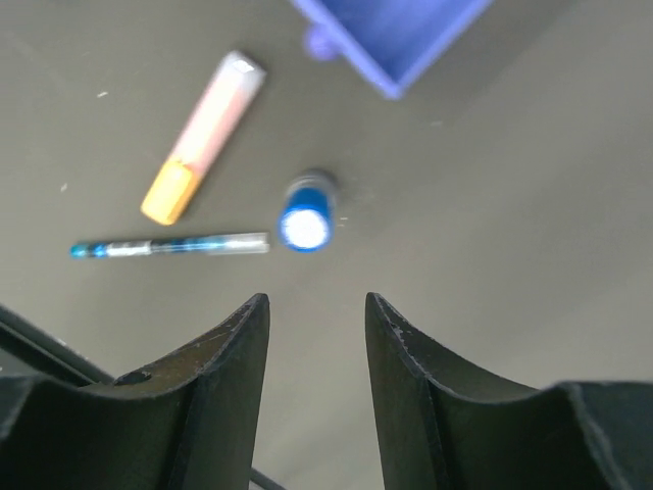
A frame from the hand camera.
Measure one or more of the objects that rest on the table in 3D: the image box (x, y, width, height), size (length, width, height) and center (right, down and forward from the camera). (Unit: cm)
blue cylindrical bottle: [279, 169, 59, 83]; [2.8, 2.8, 6.4]; [-0.9, -2.4, 23.4] cm

